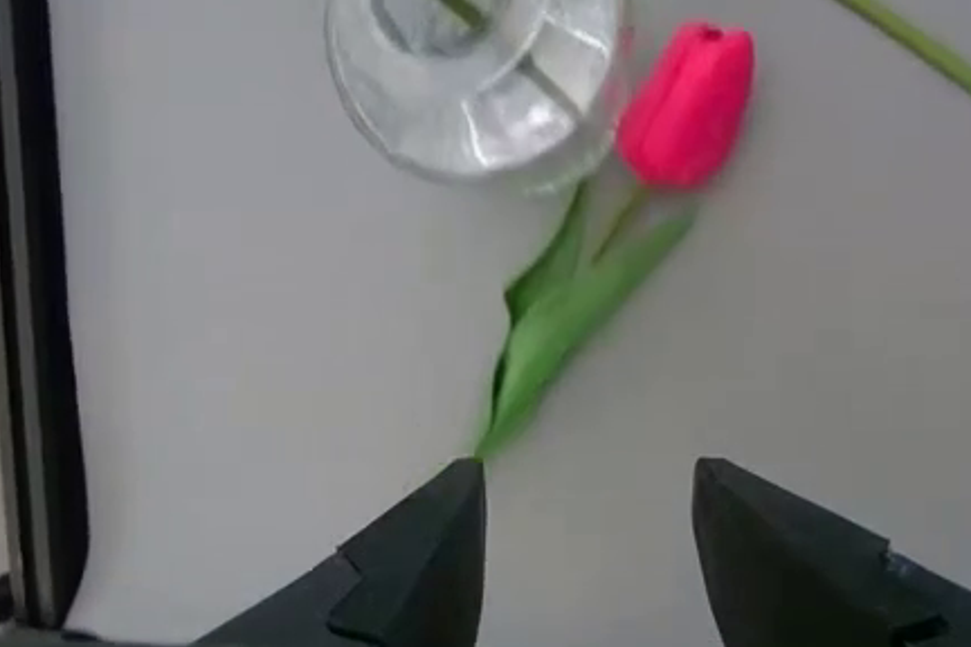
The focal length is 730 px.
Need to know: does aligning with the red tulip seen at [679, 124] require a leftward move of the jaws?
Nope
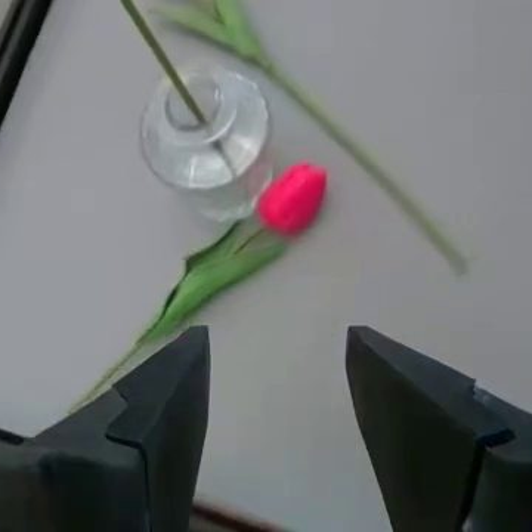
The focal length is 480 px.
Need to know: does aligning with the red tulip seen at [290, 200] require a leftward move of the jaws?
Nope
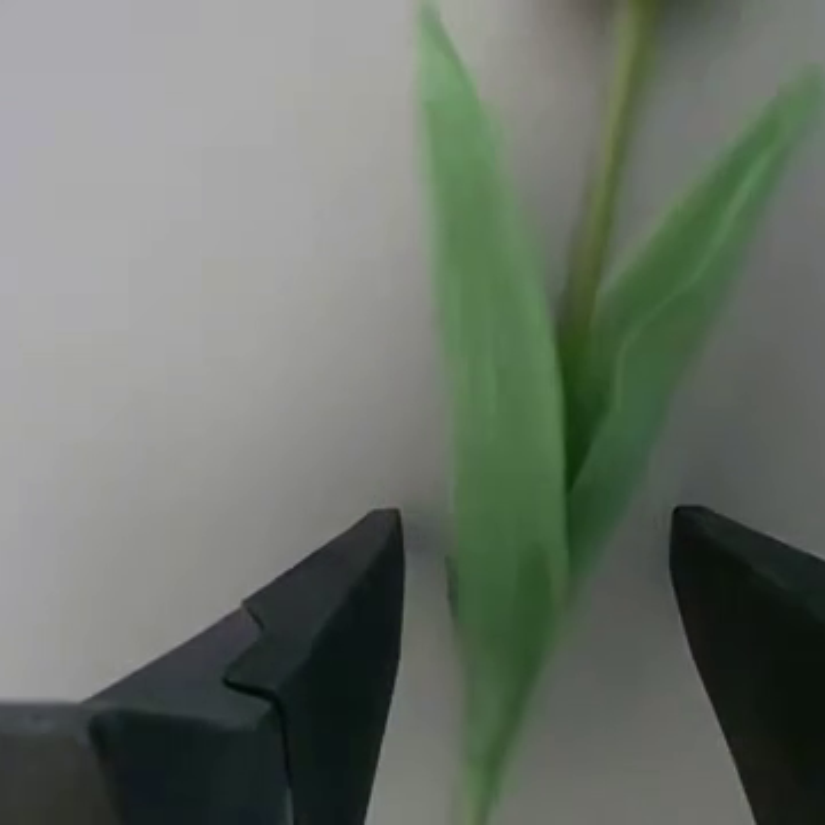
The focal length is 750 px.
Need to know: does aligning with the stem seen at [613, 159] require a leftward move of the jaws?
Nope
